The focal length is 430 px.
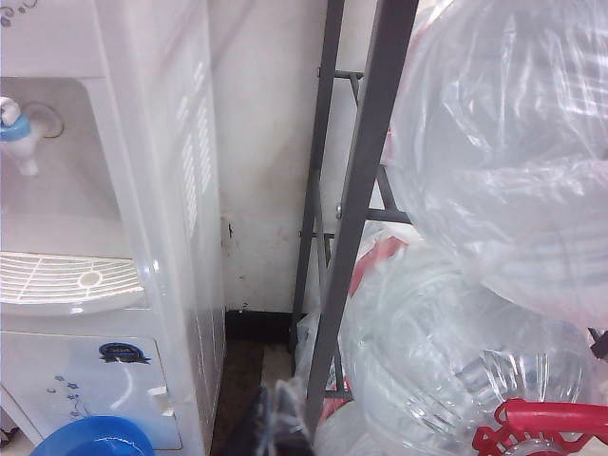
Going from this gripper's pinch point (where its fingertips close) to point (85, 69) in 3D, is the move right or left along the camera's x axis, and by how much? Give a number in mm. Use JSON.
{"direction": "left", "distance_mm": 144}

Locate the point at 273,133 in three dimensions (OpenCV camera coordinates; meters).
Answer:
(-0.056, -0.144, 0.666)

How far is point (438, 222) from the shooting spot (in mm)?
259

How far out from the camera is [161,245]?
40.5cm

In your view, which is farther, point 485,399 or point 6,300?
point 6,300

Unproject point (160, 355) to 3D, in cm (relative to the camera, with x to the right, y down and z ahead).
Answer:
(-17.4, 15.1, 50.6)

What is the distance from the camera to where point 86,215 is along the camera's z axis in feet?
1.413

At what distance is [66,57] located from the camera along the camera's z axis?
289 mm

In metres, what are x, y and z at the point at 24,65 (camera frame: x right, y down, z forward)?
(-0.193, -0.109, 0.292)

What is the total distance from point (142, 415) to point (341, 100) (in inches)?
20.22

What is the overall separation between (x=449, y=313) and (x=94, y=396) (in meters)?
0.455

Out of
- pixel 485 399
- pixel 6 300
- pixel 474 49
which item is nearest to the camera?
pixel 474 49

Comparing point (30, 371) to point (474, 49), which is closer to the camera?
point (474, 49)

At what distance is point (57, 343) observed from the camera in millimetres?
482

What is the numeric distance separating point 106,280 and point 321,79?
371 mm

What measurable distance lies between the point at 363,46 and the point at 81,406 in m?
0.601

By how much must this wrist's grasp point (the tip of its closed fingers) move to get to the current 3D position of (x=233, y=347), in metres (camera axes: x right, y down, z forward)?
(-0.149, 0.212, 0.798)

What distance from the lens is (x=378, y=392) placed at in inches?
17.44

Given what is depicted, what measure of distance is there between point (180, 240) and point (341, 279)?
172 millimetres

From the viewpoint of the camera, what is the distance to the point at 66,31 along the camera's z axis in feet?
0.915

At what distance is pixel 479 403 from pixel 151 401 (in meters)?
0.410

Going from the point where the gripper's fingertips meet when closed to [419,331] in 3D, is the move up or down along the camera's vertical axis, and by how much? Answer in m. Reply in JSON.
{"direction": "down", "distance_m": 0.060}

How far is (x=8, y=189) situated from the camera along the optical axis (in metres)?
0.408

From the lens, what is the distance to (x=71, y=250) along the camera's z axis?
465 mm

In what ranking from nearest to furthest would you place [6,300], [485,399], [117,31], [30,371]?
[117,31] < [485,399] < [6,300] < [30,371]

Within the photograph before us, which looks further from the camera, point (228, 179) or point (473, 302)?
point (228, 179)

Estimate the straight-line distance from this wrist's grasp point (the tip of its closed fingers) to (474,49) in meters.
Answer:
0.208
